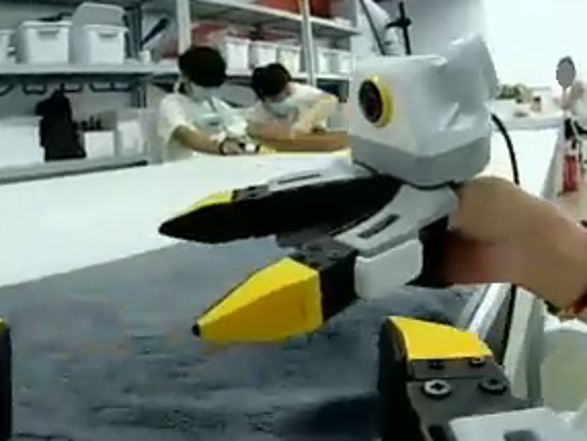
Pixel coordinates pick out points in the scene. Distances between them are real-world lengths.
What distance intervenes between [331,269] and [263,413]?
7.0cm

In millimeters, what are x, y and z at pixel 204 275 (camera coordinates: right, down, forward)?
(-66, 43, 326)

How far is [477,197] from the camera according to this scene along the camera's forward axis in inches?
8.98

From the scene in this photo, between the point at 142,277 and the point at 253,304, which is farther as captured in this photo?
the point at 142,277

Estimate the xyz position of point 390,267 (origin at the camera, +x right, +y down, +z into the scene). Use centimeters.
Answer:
(4.2, 2.1, 18.2)

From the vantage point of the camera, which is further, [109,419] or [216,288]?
[216,288]

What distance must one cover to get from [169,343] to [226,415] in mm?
70

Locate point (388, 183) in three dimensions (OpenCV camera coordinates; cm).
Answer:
(5.1, -1.8, 22.6)

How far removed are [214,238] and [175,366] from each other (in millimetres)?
73

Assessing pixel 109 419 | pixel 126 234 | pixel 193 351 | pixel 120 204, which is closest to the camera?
pixel 109 419

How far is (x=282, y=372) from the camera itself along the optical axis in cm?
21.1

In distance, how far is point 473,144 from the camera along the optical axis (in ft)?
0.695

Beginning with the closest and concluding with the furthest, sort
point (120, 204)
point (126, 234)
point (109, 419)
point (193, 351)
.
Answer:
point (109, 419), point (193, 351), point (126, 234), point (120, 204)

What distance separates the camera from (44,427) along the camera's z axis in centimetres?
14.8

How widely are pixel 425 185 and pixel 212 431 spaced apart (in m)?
0.154

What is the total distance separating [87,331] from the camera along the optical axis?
23.2cm

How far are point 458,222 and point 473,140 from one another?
0.148 ft

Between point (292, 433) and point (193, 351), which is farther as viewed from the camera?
point (193, 351)

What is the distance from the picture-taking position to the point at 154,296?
28.6cm

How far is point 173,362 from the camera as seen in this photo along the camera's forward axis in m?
0.213

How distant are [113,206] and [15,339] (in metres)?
0.345

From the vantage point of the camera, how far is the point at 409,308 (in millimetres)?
273

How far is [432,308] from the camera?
0.887 feet
